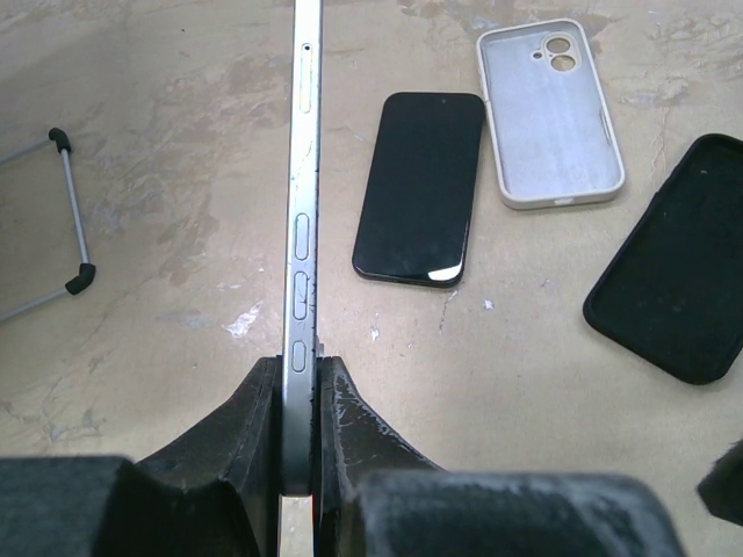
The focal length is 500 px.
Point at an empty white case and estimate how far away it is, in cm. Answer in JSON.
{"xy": [550, 114], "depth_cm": 34.0}
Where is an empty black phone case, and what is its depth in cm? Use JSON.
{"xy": [695, 254], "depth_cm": 28.8}
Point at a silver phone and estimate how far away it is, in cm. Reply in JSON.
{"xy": [303, 208], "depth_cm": 12.1}
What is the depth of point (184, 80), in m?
0.426
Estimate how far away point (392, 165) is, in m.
0.343
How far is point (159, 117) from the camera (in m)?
0.414
